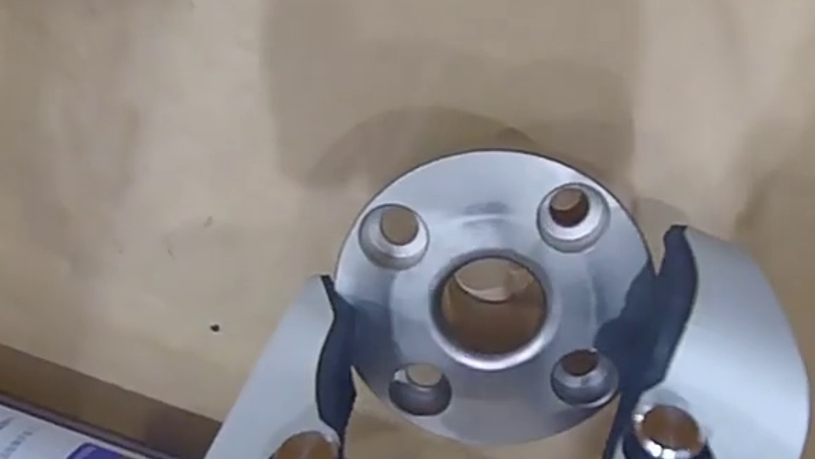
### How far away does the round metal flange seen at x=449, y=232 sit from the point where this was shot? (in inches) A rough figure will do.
4 inches

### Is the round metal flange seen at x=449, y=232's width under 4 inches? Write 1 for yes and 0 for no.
1

